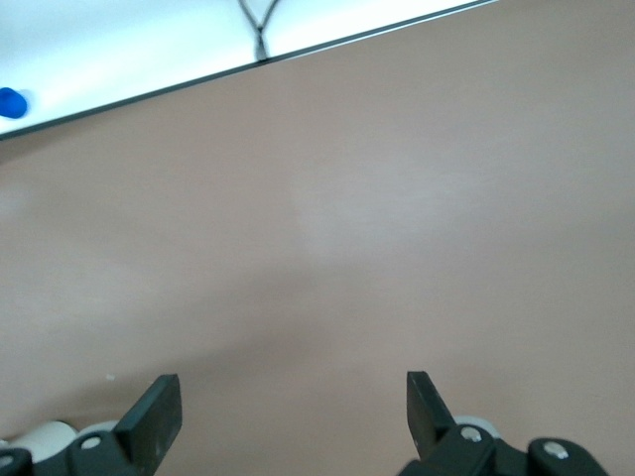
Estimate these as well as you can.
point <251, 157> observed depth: 53.7 cm
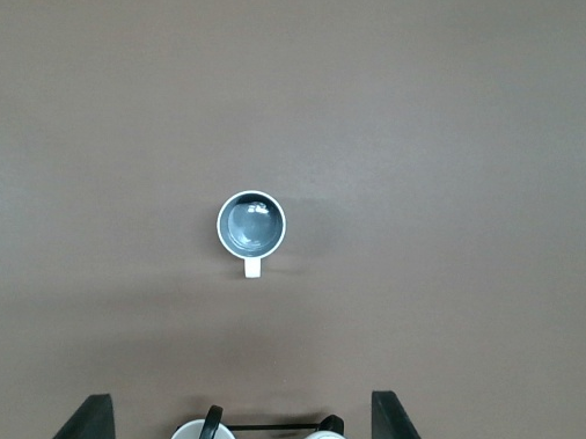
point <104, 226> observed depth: 62.6 cm
